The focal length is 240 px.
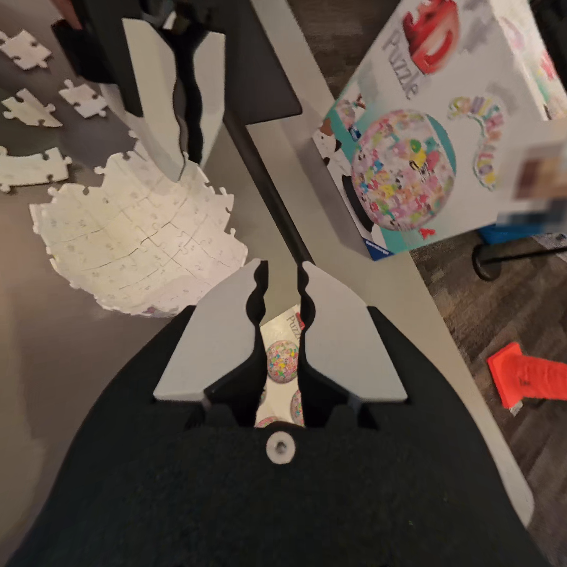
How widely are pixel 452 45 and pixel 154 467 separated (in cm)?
28.7

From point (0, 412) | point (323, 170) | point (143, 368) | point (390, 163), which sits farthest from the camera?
point (323, 170)

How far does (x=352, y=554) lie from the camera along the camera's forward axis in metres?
0.037

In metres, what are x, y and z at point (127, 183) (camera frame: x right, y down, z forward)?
(-0.126, -0.081, 0.192)

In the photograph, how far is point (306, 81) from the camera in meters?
0.336

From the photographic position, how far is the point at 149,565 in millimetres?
36

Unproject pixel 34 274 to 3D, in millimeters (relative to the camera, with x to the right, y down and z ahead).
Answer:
(-205, -7, 196)

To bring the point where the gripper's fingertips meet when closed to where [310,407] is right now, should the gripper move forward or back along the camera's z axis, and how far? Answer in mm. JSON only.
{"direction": "forward", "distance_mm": 111}

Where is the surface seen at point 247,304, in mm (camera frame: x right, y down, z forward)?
(-14, 8, 93)

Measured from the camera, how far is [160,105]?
14.5cm

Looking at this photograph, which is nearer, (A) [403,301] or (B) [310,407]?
(B) [310,407]

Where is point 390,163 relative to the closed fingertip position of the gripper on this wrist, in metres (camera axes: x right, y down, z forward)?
(0.114, -0.117, 0.108)

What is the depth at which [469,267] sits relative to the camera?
1.458 meters

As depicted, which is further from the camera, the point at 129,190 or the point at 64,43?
the point at 129,190

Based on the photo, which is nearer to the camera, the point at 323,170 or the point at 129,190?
the point at 129,190

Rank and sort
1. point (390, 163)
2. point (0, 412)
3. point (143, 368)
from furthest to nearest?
point (390, 163) → point (0, 412) → point (143, 368)

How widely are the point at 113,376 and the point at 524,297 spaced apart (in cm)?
228.2

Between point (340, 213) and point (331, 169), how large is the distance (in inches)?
2.33

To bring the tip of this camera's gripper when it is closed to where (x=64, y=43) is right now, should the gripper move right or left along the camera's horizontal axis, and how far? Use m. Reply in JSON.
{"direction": "left", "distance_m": 0.113}

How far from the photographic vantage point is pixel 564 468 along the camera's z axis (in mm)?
1489

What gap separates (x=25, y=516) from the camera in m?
0.172

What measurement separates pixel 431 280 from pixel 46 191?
1514mm

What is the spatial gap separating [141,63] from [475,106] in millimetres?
226

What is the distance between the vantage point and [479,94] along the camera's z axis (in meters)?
0.174

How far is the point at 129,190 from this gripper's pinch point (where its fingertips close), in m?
0.152

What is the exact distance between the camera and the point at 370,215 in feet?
0.987

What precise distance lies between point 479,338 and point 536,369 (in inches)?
10.59
